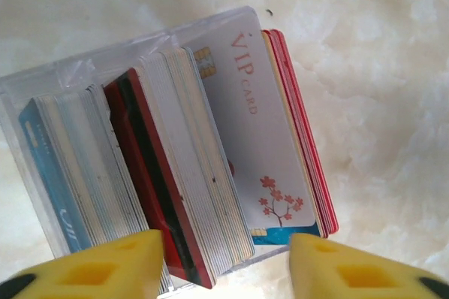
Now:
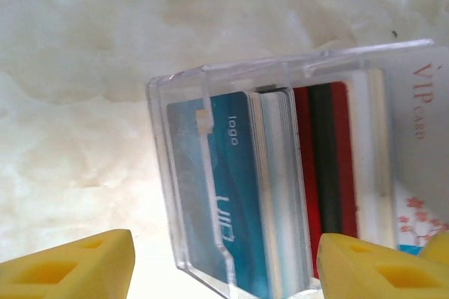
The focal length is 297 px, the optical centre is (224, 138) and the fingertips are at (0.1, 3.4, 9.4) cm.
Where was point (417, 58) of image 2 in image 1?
[229, 29]
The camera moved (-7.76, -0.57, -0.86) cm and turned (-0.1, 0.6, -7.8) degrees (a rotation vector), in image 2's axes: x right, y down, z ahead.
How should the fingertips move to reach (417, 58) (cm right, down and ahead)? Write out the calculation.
Same point in image 1: (229, 29)
Lens distortion: small
Corrected for the turn = (229, 29) rotated by (0.1, -0.6, 7.8) degrees = (241, 30)
Parallax in x = 241 - 417 = -176 px
Pixels from centre = 241 - 224 = 17 px
Depth = (focal length × move right - pixels from centre × move ahead) / parallax = (297 × (-7.76) - 17 × (-0.86)) / (-176) = (-2304.72 - (-14.62)) / (-176) = -2290.1 / (-176) = 13.0 cm
Right of the camera ≈ 8.6 cm
Down from the camera ≈ -3.6 cm
Offset = (right, down, depth) - fingertips = (8.6, -3.6, 13.0) - (0.1, 3.4, 9.4) = (8.5, -7.0, 3.6) cm
Between the fingers? no
